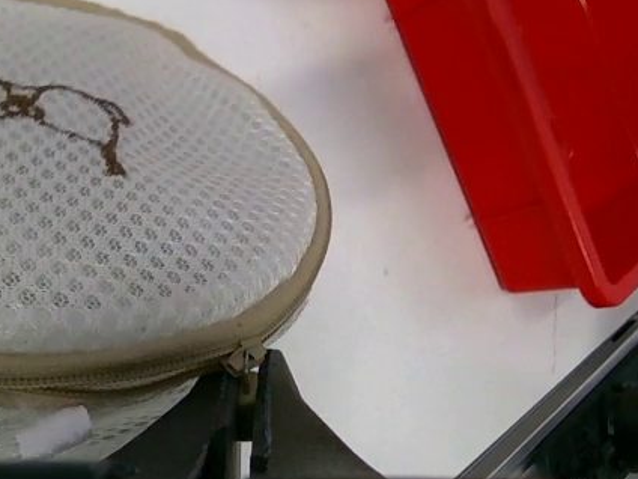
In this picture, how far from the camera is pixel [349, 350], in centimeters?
33.3 centimeters.
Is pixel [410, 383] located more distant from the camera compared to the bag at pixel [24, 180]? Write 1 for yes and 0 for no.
1
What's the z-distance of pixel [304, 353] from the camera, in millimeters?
313 millimeters.
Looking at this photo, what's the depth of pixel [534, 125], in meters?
0.347 meters.
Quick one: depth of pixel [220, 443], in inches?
3.2 inches.
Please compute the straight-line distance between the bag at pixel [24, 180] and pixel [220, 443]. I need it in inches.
3.3 inches.
